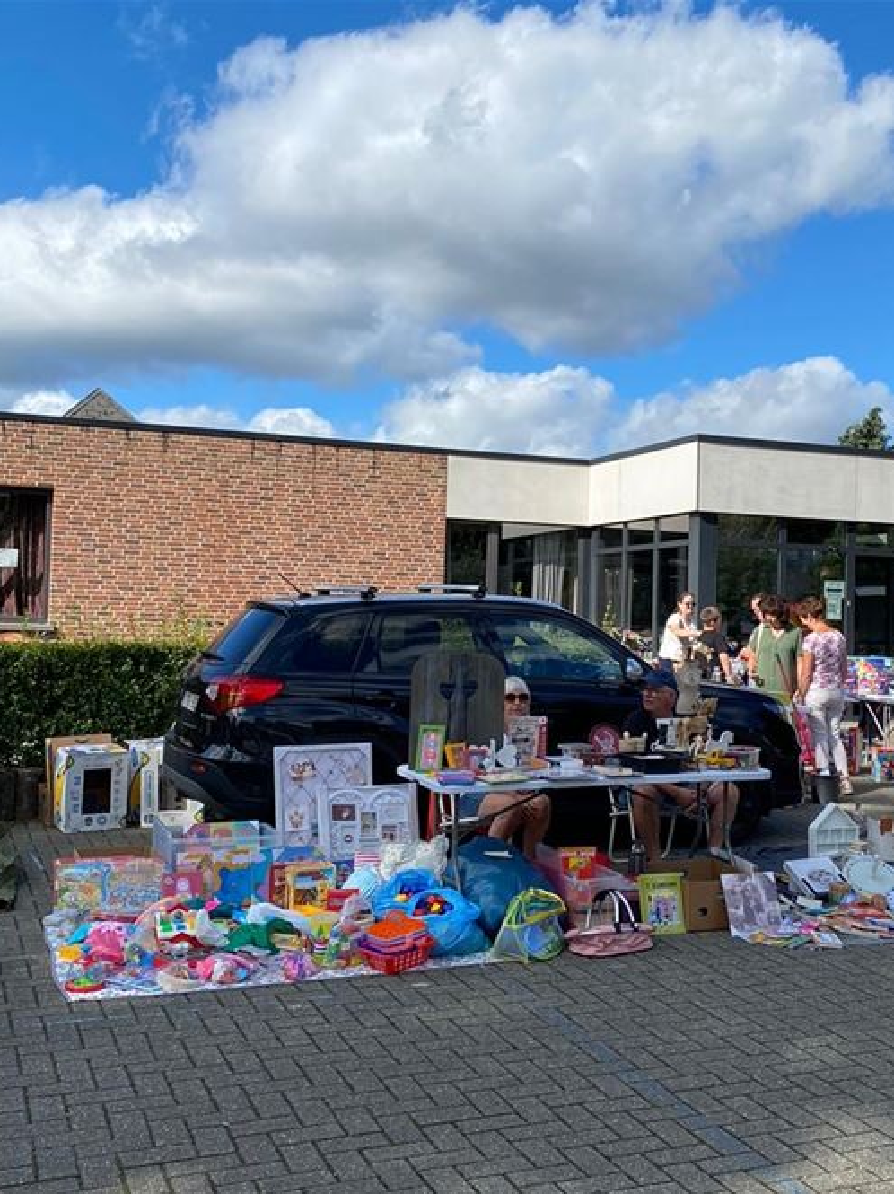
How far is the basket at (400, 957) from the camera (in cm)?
601.2
